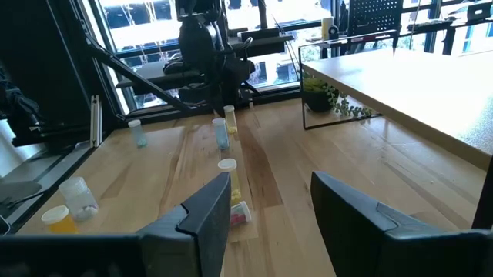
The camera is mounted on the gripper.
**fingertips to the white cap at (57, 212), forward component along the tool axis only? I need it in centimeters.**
15.6

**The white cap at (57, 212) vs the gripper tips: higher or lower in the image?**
lower

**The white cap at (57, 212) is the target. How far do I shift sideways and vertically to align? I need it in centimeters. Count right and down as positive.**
[-25.0, +13.6]

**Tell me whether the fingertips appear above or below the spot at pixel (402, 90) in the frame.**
below

